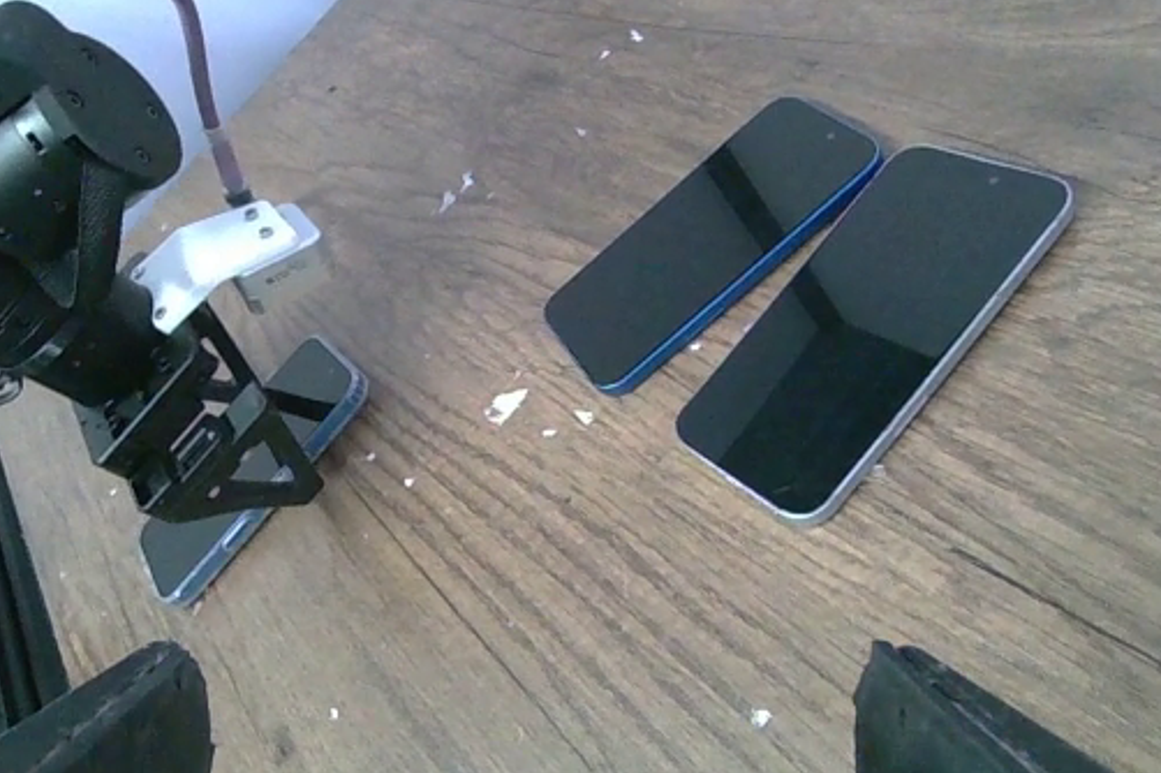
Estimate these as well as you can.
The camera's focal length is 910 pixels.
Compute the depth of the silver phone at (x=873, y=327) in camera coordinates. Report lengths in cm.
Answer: 31.2cm
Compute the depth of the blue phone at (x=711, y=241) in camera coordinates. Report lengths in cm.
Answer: 37.5cm
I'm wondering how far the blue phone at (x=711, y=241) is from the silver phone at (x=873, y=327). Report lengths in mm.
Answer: 86mm
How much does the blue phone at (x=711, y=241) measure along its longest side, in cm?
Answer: 14.8cm
